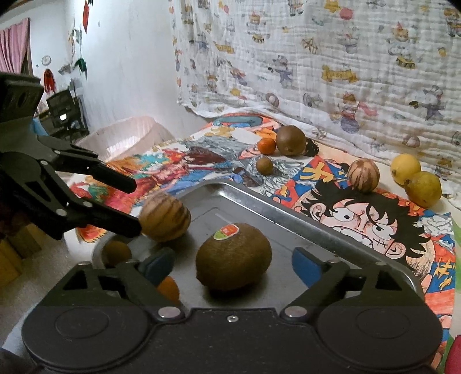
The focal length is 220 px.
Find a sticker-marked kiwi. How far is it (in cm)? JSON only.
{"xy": [233, 256], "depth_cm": 15.9}
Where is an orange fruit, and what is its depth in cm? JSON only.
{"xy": [168, 287], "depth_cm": 15.2}
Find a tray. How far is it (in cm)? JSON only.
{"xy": [288, 219], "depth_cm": 23.6}
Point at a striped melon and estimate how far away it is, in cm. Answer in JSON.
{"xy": [165, 216], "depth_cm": 20.3}
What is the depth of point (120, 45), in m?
0.910
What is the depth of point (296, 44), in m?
0.336
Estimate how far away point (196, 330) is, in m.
0.048
